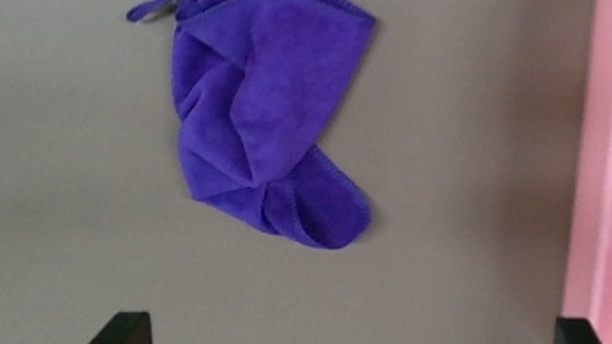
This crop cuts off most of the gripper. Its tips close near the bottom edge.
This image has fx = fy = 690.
* **depth reading for the cloth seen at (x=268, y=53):** 18.0 in
* **side shift to align with the cloth:** left by 3.0 in
